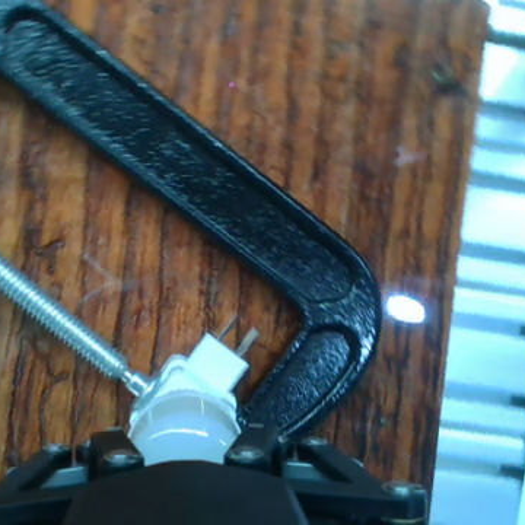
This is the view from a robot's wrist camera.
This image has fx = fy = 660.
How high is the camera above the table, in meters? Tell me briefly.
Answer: The camera is at 0.358 m.
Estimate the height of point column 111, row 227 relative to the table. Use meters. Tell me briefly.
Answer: Its height is 0.000 m.
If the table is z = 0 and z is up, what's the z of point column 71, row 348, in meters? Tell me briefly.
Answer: It's 0.017 m up.
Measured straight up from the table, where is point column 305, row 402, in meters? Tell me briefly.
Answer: Its height is 0.016 m.
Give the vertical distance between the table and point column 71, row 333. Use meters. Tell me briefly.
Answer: It's 0.020 m up.
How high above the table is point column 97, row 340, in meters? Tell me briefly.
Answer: Its height is 0.017 m.
